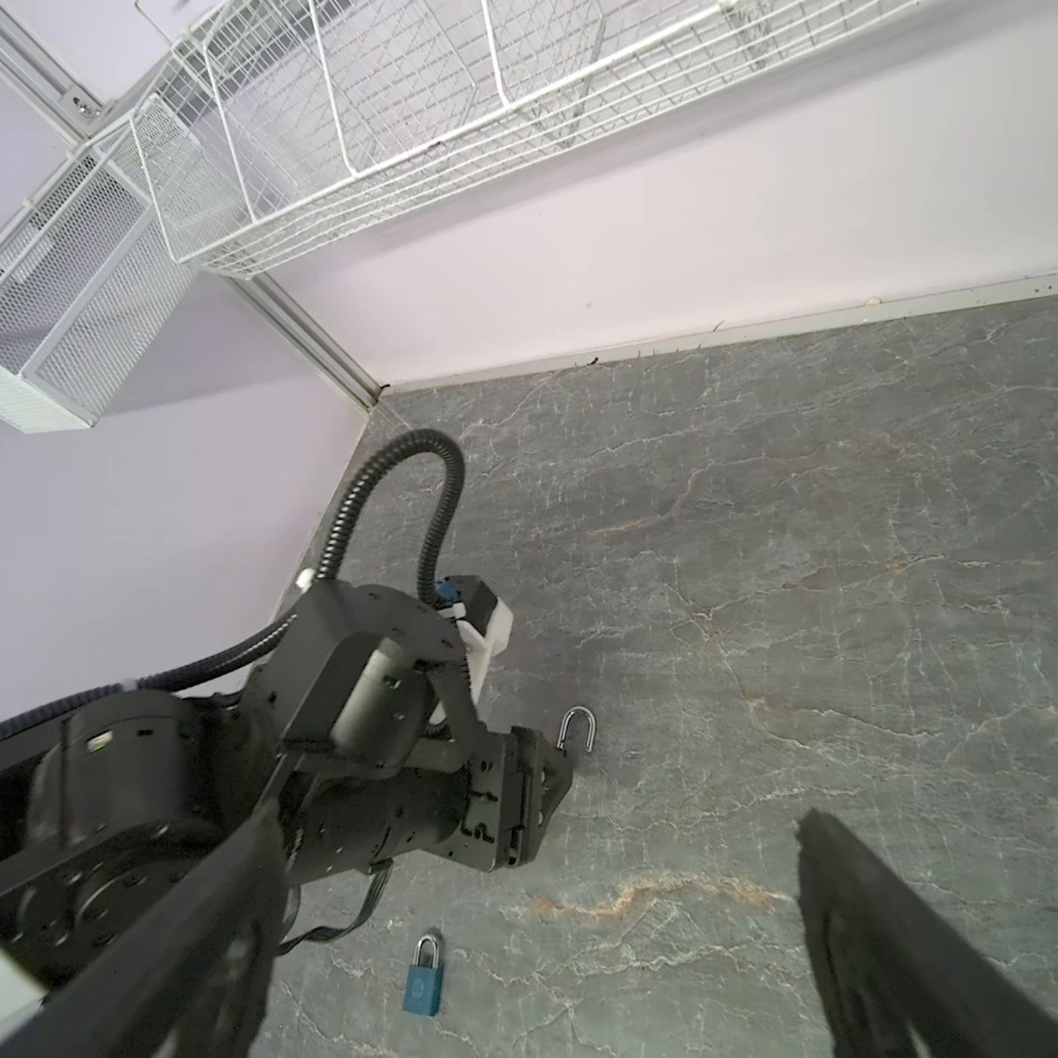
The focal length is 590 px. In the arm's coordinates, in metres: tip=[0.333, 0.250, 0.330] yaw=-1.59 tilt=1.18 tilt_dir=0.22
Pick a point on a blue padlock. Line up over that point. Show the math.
Blue padlock: pixel (423, 980)
Spot straight below the gripper: (840, 945)
Error right in the image: about -0.271 m
Error up in the image: about -0.010 m
Image right, in the arm's axes = (cos(yaw), sin(yaw)) = (cos(-1.59), sin(-1.59)) = (-0.019, -1.000)
Image up, in the arm's axes = (-sin(yaw), cos(yaw)) = (1.000, -0.019)
Move = error right * image right + error up * image up = -0.271 * (-0.019, -1.000) + (-0.010) * (1.000, -0.019) = (-0.005, 0.271) m
Goal = tip + move = (0.333, 0.250) + (-0.005, 0.271) = (0.328, 0.521) m
Distance to move = sqrt((-0.005)^2 + 0.271^2) = 0.271 m
Lined up to begin with (within 0.02 m)? 0.271 >= 0.02, so no
